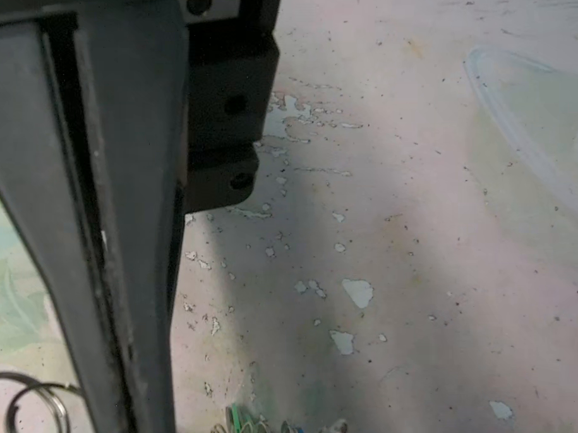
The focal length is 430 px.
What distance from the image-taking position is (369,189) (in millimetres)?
341

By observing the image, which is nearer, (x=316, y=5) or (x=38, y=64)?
(x=38, y=64)

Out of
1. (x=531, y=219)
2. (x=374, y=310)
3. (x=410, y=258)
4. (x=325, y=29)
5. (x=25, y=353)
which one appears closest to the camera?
(x=25, y=353)

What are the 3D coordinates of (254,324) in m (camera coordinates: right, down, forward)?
(-0.022, 0.065, 0.268)

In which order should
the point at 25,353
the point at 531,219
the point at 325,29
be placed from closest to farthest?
the point at 25,353
the point at 531,219
the point at 325,29

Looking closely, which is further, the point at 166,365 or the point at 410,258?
the point at 410,258

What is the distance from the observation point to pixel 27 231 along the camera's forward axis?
65 millimetres

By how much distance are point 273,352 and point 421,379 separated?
0.088 metres

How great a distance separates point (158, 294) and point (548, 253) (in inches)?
12.99

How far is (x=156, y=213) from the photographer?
75 millimetres

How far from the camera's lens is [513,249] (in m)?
0.337

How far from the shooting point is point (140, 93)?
0.256ft

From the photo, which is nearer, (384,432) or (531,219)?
(384,432)

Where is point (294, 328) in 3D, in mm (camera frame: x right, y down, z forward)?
(2, 67, 273)

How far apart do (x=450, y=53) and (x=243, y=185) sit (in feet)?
1.139

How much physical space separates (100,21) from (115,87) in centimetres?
1.3

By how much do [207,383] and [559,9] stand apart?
17.95 inches

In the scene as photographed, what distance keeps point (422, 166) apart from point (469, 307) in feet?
0.344

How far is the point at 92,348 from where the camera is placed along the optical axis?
2.62 inches

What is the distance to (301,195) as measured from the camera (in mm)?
326

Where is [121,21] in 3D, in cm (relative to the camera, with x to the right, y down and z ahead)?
(-3.2, -3.4, 8.0)

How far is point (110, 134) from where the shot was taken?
2.93 inches

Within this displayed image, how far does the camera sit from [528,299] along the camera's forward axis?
1.045 feet
